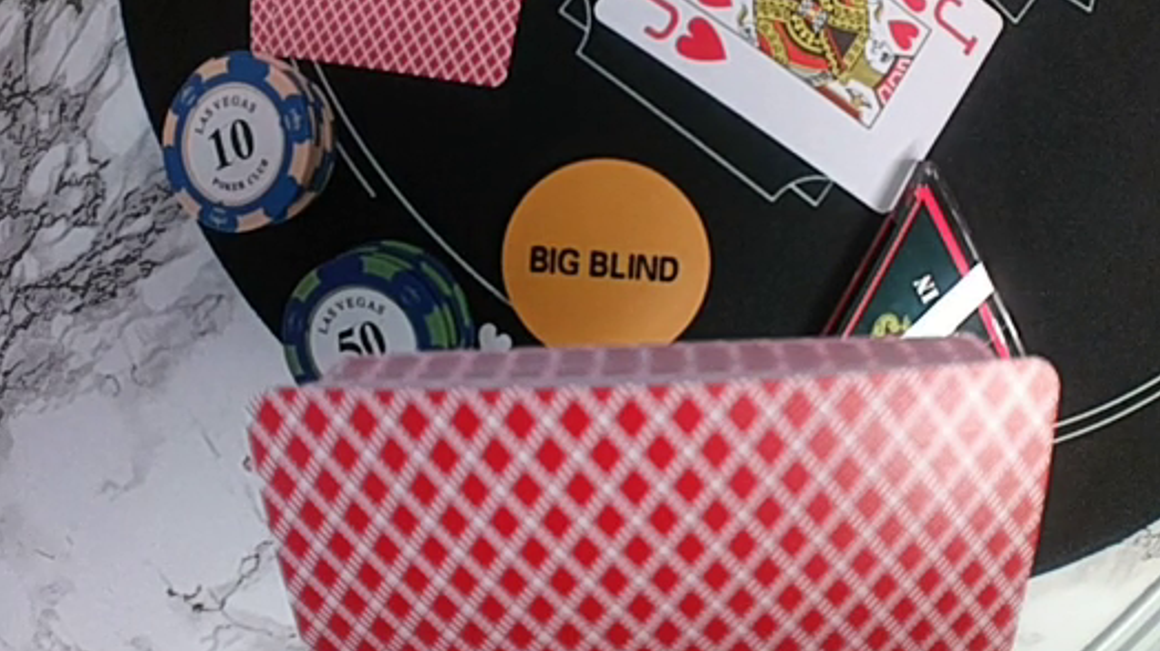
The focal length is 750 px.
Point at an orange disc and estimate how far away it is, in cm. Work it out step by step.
Location: (603, 244)
Edges: (503, 255), (708, 249)
Apparent size = √((708 - 503)² + (255 - 249)²) = 205 px
Actual size ≈ 4.8 cm
Depth = focal length · actual size / apparent size = 750 · 4.8 / 205 = 17.6 cm
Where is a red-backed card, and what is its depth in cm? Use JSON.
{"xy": [736, 545], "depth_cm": 5.2}
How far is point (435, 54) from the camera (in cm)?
16.9
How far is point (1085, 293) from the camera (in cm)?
18.9
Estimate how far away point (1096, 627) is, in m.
0.208
